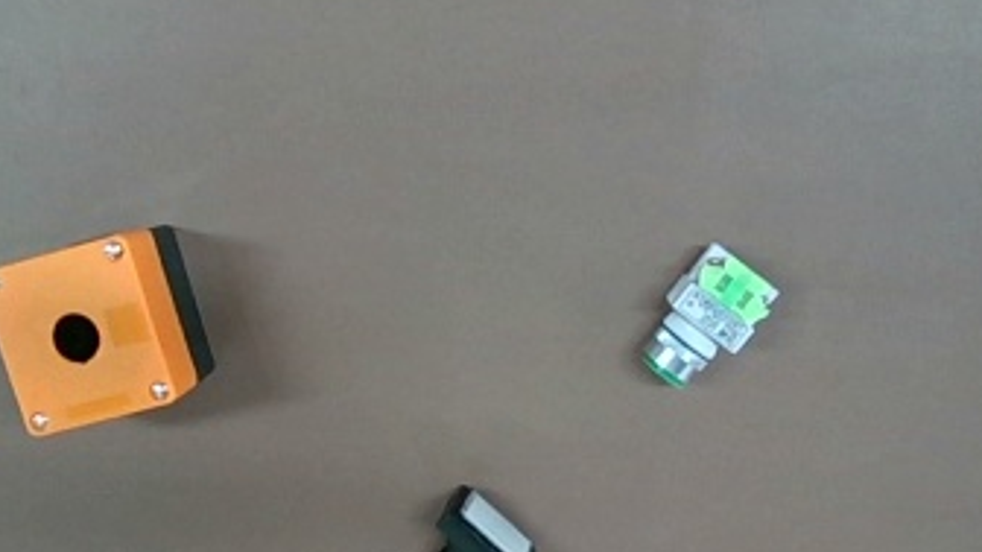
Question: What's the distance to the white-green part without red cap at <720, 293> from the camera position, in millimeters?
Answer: 510 mm

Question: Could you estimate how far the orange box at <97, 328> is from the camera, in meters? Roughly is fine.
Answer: 0.49 m

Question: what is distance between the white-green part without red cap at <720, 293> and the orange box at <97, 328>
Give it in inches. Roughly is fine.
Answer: 11 in

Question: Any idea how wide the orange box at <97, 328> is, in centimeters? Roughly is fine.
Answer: 9 cm

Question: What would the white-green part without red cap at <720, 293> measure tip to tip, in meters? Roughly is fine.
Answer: 0.06 m

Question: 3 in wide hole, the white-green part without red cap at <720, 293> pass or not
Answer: yes

